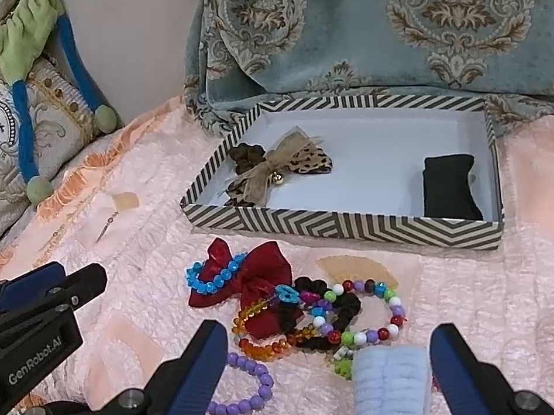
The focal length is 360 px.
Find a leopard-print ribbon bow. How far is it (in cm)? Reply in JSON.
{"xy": [298, 154], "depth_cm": 40.5}
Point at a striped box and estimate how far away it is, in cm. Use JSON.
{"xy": [415, 231], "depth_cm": 29.9}
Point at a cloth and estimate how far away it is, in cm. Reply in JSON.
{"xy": [392, 379], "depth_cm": 19.4}
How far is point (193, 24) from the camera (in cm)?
51.7
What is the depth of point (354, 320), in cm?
27.2
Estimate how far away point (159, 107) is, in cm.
69.2
